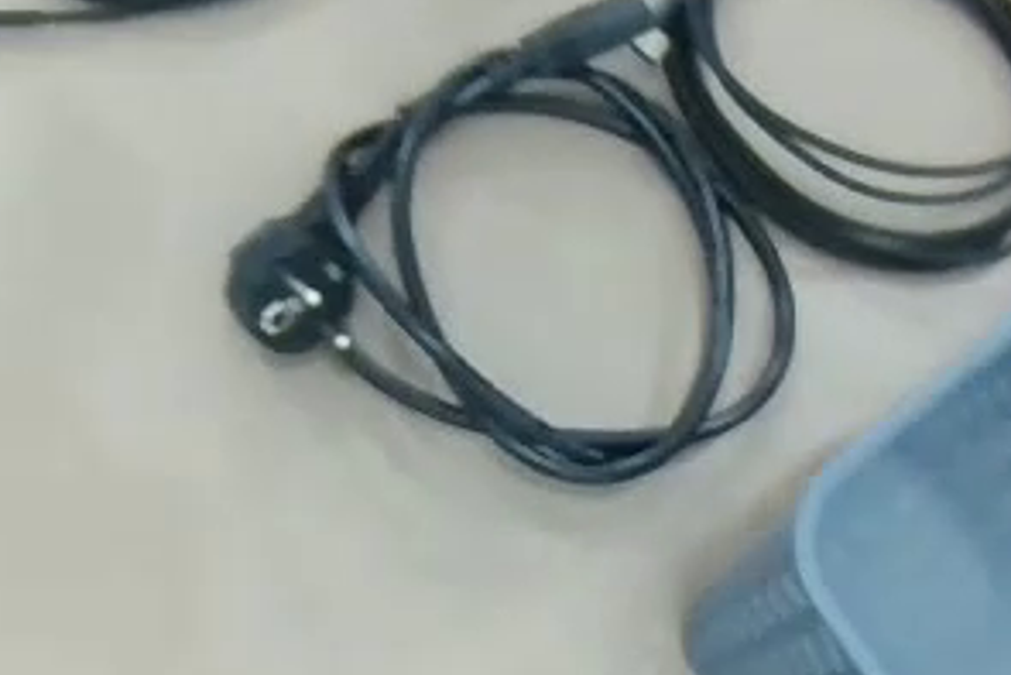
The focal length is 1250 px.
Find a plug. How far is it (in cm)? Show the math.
Location: (289, 286)
Endpoints: (261, 230), (318, 343)
Apparent span = √((318 − 261)² + (343 − 230)²) = 127 px
True span ≈ 3.9 cm
Distance = focal length × true span ÷ apparent span = 1250 × 3.9 ÷ 127 = 38.4 cm
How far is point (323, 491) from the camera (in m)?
0.39
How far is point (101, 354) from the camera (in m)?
0.39
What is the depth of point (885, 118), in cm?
45.3
